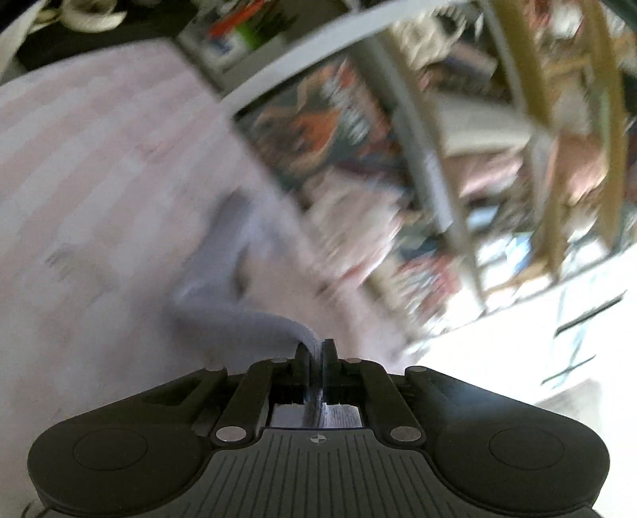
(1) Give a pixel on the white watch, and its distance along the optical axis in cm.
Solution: No white watch visible.
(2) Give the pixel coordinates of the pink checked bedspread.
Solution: column 100, row 159
